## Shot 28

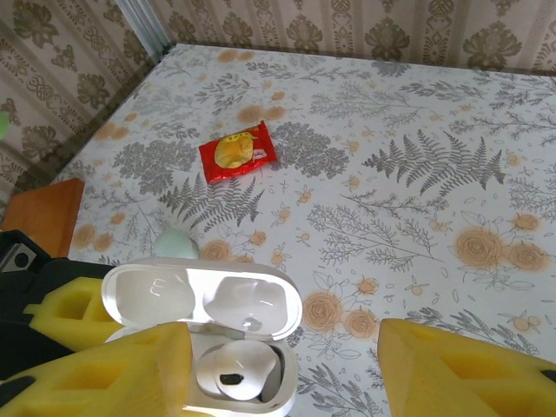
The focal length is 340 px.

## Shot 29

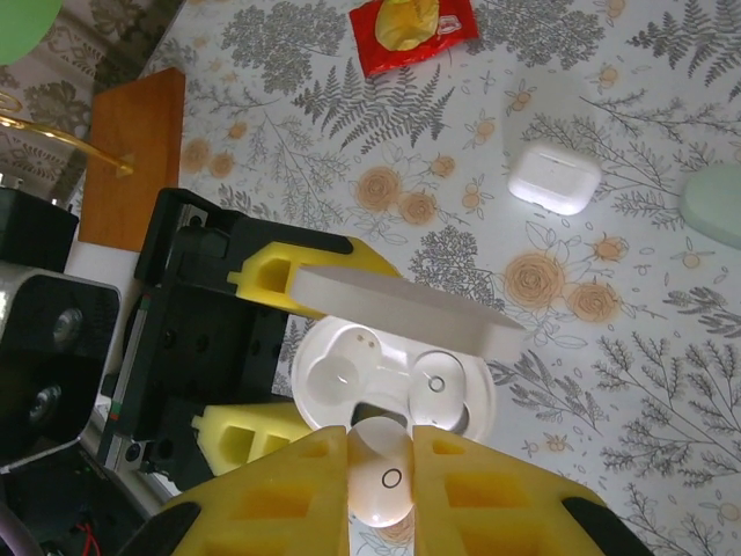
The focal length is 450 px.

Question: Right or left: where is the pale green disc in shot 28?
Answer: Left.

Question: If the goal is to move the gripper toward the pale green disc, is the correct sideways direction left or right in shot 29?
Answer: Right.

